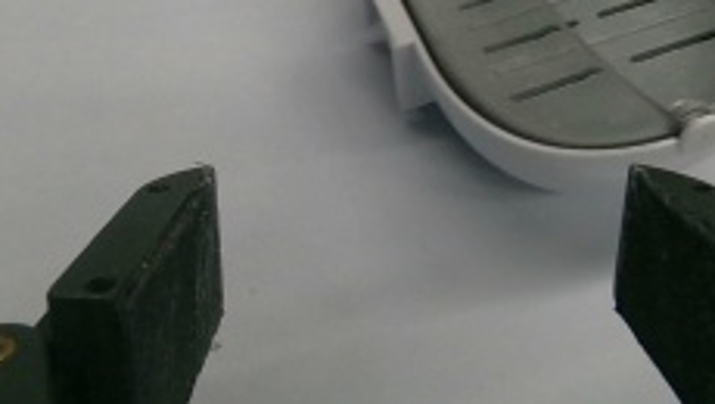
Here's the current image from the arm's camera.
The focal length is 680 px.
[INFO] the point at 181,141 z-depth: 17.3cm.
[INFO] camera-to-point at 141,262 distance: 7.4cm.
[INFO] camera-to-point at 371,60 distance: 19.9cm.
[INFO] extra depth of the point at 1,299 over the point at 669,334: 5.3cm.
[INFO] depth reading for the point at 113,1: 19.7cm.
